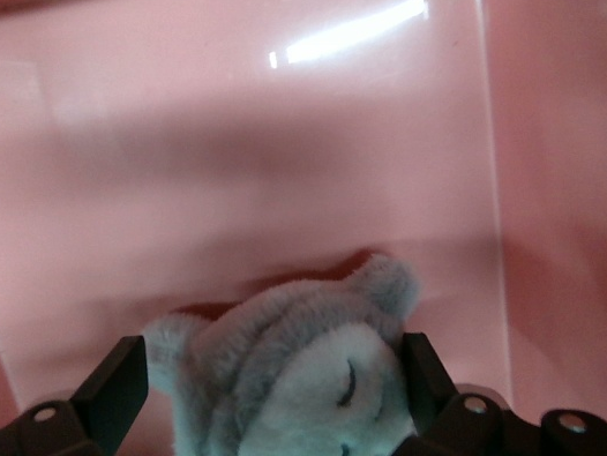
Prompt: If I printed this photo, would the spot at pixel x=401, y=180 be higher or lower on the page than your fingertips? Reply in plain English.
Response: In the photo, the spot at pixel x=401, y=180 appears higher than the fingertips.

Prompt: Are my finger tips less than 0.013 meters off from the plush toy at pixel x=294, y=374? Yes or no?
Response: no

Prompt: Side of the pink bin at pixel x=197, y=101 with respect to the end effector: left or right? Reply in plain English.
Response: From the hand's current position, the pink bin at pixel x=197, y=101 is to the left.

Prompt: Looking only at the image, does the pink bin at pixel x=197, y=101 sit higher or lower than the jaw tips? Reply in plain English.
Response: In the image, the pink bin at pixel x=197, y=101 appears higher than the jaw tips.

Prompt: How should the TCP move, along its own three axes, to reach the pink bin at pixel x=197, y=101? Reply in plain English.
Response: The hand-frame displacement from the fingertips to the pink bin at pixel x=197, y=101 is 0.028 meters left, 0.089 meters up and 0.013 meters forward.

